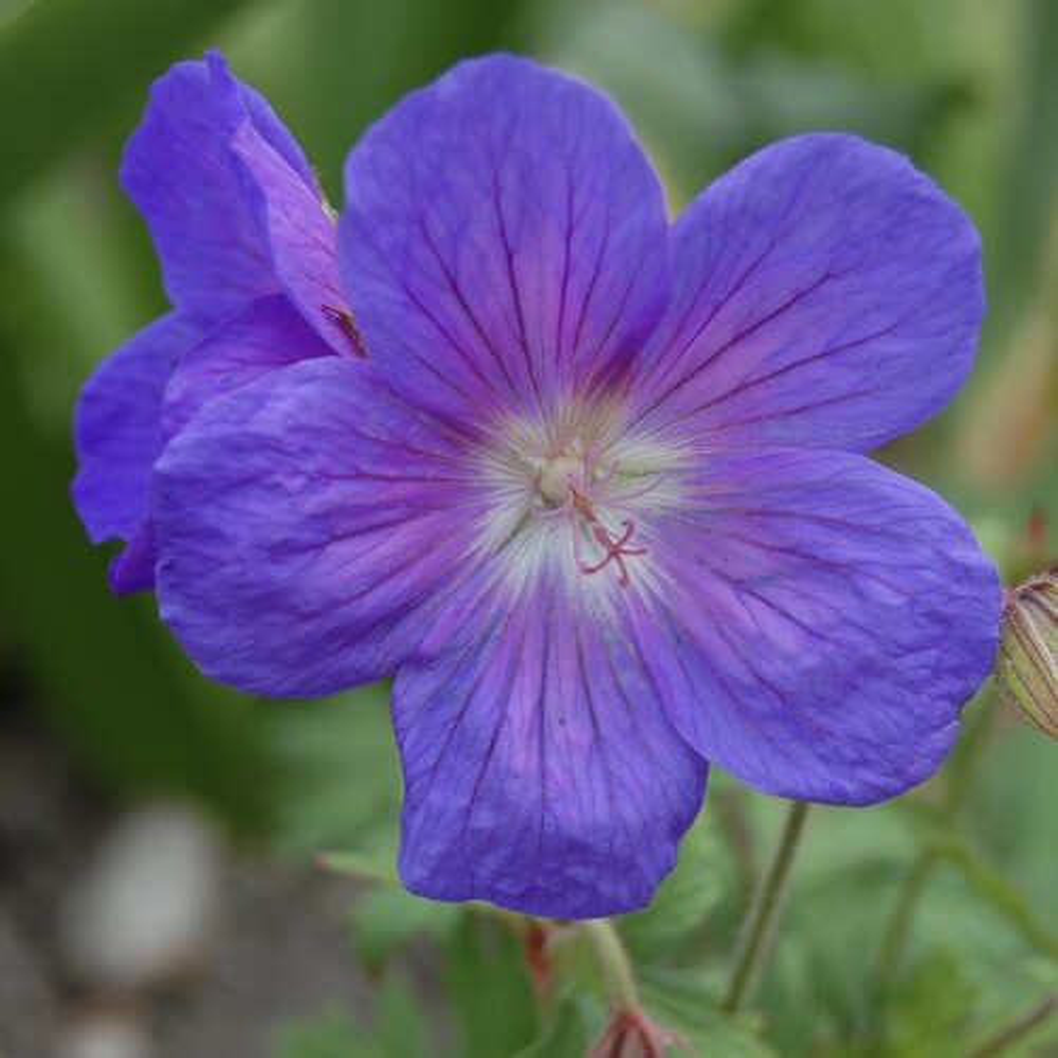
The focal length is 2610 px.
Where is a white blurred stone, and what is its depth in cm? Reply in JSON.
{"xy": [144, 902], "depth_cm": 29.8}
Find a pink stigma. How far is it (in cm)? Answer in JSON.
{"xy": [614, 551], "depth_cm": 14.9}
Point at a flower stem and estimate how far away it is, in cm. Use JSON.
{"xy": [764, 913], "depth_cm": 16.1}
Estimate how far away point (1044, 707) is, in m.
0.144
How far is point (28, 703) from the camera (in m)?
0.330
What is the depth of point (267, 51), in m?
0.326
